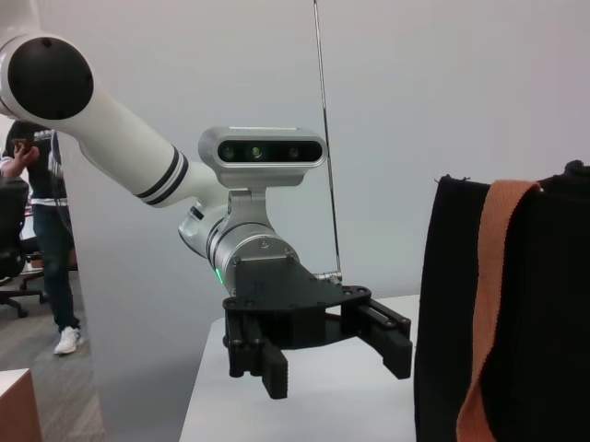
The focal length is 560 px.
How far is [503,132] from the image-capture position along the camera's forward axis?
0.831 meters

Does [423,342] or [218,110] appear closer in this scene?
[423,342]

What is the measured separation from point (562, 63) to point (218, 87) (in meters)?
0.500

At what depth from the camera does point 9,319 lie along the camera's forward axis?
296.0 centimetres

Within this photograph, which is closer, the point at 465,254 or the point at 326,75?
the point at 465,254

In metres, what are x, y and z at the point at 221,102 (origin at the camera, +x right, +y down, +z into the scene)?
(-0.114, -0.172, 0.802)

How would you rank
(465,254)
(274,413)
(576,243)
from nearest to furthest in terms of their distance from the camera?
(576,243)
(465,254)
(274,413)

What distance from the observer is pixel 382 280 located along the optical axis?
33.54 inches

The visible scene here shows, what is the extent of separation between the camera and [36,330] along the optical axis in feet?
8.979

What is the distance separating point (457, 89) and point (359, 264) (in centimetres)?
29.5

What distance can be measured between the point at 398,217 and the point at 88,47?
506 millimetres

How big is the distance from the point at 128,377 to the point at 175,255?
20.8 cm

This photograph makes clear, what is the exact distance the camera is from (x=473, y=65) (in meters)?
0.814

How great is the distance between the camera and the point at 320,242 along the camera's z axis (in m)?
0.833

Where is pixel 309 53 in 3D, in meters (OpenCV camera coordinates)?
(0.011, -0.241, 0.798)

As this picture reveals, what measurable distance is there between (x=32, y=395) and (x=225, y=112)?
2.750ft

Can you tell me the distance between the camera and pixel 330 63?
2.628 ft

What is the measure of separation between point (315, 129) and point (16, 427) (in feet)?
2.964

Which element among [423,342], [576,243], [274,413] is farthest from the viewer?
[274,413]

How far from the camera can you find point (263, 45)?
794 mm

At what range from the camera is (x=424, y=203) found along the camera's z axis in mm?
840

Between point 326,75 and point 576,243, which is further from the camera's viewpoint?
point 326,75

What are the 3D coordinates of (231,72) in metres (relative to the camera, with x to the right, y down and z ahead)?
(-0.099, -0.214, 0.797)
